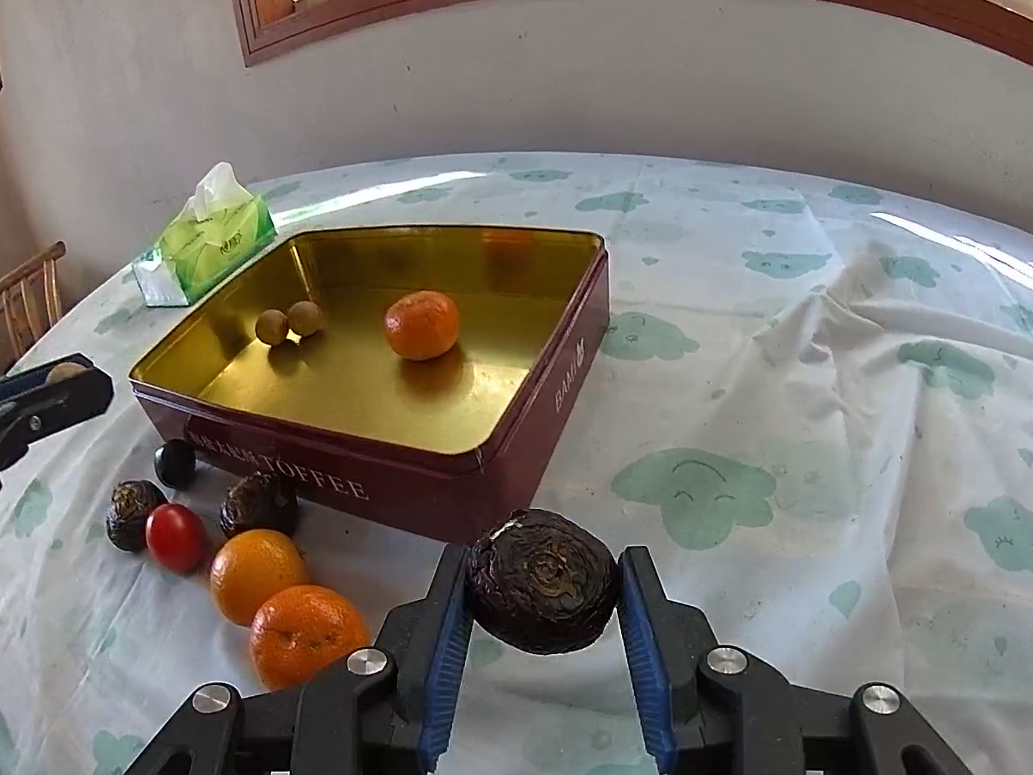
1. Measuring how far the orange at pixel column 303, row 631 is from the wrinkled dark fruit at pixel column 541, row 580, with the tape's end hooked on the wrinkled dark fruit at pixel column 541, row 580, which way does the tape run across the photo: left or right?
A) right
B) left
B
2. Pushed sideways the long way to the frame's border, which border does the tray at pixel column 232, row 390 hit, right or left?
A) right
B) left
A
3. If the camera image were flipped horizontally, on which side of the orange at pixel column 303, row 631 would the wrinkled dark fruit at pixel column 541, row 580 appear, right or left?
A) left
B) right
A
